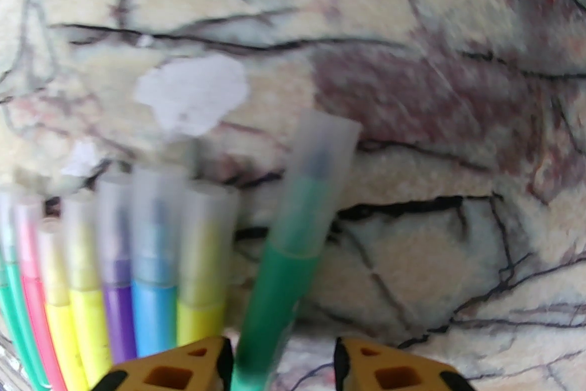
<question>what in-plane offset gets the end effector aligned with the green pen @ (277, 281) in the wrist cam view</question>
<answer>4 mm to the left, 19 mm up.</answer>
